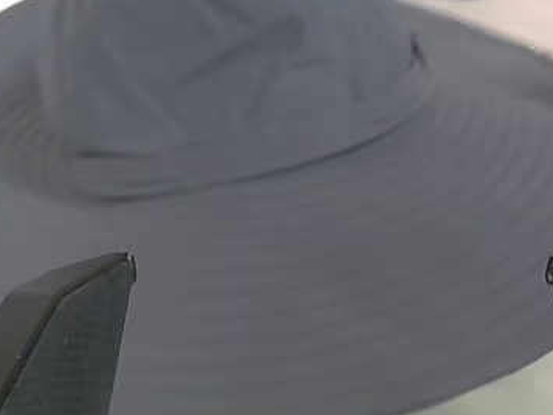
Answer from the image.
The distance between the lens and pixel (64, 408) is 0.074 m.
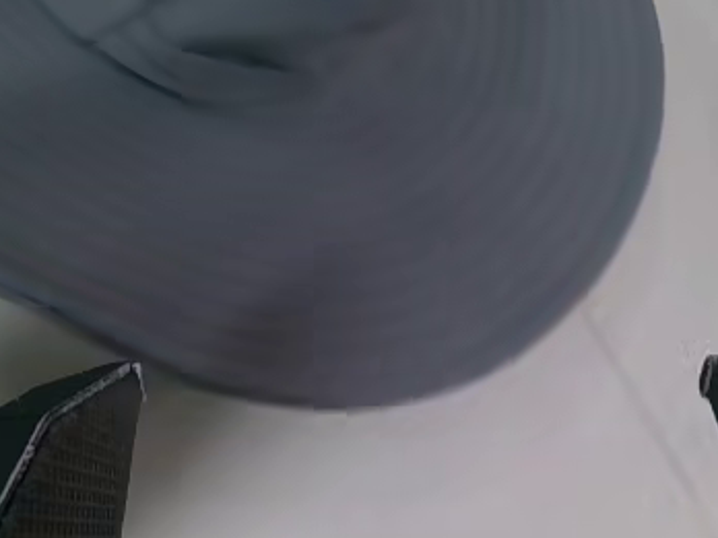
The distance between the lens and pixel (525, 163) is 0.268 m.
